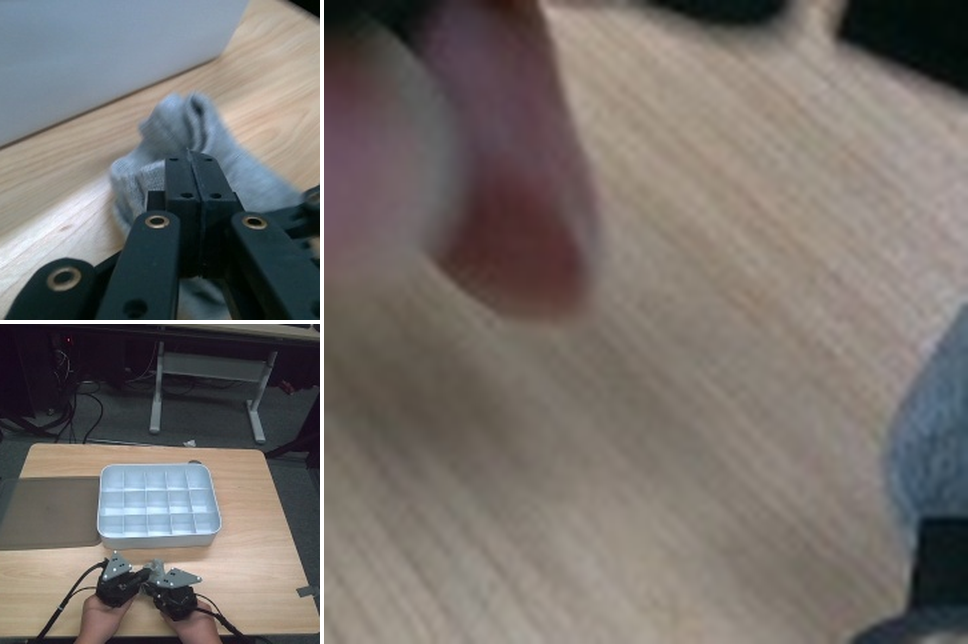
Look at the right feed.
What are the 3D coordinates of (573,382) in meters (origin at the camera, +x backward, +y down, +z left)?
(-0.145, 0.006, 0.006)

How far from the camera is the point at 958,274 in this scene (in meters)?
0.137

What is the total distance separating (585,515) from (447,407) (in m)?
0.021

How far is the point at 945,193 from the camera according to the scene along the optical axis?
0.144 metres

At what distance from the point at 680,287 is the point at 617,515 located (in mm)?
27

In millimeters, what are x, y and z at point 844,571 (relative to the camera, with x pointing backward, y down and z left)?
(-121, 22, -17)

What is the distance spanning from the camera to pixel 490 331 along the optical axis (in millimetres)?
152

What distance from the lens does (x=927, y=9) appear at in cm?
8.6

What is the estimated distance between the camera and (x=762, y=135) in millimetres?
157

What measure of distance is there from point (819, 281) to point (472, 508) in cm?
4.0

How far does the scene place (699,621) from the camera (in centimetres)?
12.4

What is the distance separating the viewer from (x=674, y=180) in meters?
0.157

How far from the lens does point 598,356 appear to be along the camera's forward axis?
146mm

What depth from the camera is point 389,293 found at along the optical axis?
6.28 inches

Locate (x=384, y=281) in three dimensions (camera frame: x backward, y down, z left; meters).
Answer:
(-0.161, -0.004, 0.027)
